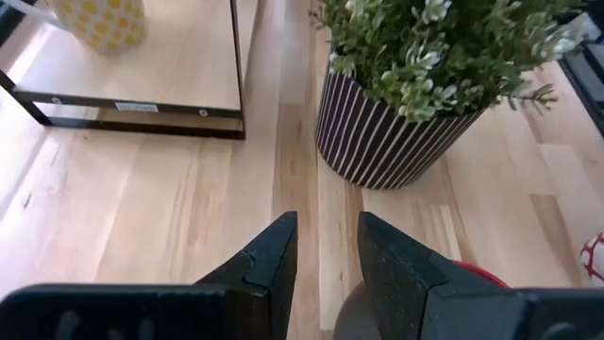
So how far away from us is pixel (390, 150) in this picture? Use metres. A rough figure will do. 0.25
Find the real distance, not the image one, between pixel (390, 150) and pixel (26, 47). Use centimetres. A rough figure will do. 42
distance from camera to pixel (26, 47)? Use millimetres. 351
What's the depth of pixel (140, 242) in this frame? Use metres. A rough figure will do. 0.26
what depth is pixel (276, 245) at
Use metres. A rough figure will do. 0.08
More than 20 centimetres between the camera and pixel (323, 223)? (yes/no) Yes.
